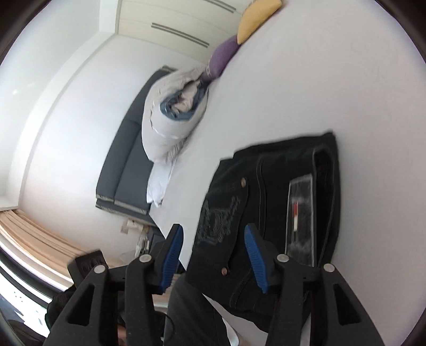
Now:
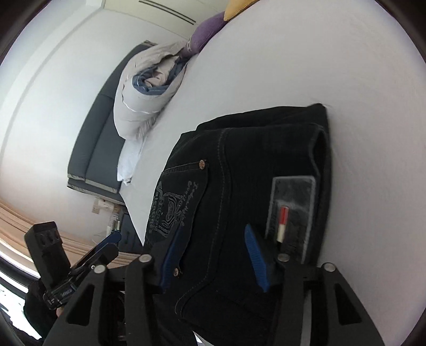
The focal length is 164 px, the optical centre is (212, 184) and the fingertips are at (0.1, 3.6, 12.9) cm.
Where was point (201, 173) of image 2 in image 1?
[243, 190]
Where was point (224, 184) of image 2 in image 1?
[261, 194]
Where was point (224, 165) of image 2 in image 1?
[261, 182]
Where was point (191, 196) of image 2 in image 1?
[235, 209]
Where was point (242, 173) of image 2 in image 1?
[274, 185]
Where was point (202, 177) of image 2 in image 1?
[244, 193]
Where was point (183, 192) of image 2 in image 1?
[227, 206]
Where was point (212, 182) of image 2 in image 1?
[252, 196]
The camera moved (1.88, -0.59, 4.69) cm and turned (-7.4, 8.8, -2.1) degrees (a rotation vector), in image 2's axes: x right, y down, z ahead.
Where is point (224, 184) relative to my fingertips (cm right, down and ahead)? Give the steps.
Same point in image 1: (261, 194)
Lens distortion: too large to triangulate
Depth by eye ≈ 16.0 cm
Right of the camera = (x - centre x) * depth / focal length = (224 - 212) * 16.0 / 164 = 1.2 cm
Down from the camera = (y - centre y) * depth / focal length = (184 - 184) * 16.0 / 164 = 0.0 cm
Offset = (right, down, depth) - fingertips = (1.2, 0.0, 16.0) - (0.1, 3.6, 12.9) = (1.1, -3.6, 3.1) cm
Between the fingers? no
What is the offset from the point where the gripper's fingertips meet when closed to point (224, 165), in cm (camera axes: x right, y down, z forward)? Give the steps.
Same point in image 1: (261, 182)
Lens distortion: too large to triangulate
Depth by eye ≈ 16.2 cm
Right of the camera = (x - centre x) * depth / focal length = (224 - 212) * 16.2 / 164 = 1.2 cm
Down from the camera = (y - centre y) * depth / focal length = (165 - 184) * 16.2 / 164 = -1.9 cm
Offset = (right, down, depth) - fingertips = (1.2, -1.9, 16.2) - (0.1, 3.6, 12.9) = (1.1, -5.5, 3.3) cm
Between the fingers? no
